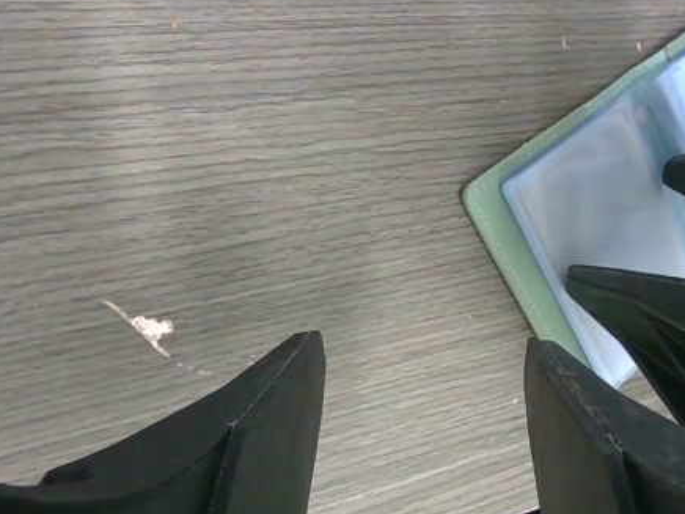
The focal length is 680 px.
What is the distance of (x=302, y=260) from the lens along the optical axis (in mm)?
214

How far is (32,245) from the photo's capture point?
0.191 m

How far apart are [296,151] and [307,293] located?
4.4 cm

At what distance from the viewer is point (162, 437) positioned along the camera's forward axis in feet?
0.302

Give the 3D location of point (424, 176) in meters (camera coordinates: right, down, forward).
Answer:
(0.028, -0.026, 0.223)

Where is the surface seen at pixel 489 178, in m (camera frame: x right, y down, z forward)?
(0.051, -0.027, 0.230)

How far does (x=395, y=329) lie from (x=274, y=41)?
9.8cm

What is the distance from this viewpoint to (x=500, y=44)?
8.88 inches

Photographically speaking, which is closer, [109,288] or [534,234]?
[109,288]

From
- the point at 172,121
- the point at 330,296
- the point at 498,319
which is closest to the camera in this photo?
the point at 172,121

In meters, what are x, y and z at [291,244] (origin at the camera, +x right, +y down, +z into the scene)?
(-0.015, -0.004, 0.212)

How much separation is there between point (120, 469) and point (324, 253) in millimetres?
140

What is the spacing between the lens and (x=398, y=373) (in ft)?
0.753

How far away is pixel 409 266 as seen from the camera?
0.225 m

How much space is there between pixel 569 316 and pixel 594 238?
0.099 ft

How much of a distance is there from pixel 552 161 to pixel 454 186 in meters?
0.037

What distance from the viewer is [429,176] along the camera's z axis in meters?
0.224

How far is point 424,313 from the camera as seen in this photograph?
0.229m

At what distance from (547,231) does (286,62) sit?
0.345 feet

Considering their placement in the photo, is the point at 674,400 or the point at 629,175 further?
the point at 629,175

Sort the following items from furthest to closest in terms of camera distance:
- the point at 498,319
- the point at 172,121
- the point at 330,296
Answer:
1. the point at 498,319
2. the point at 330,296
3. the point at 172,121

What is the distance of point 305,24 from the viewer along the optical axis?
0.205 meters

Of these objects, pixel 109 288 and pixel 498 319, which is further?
pixel 498 319
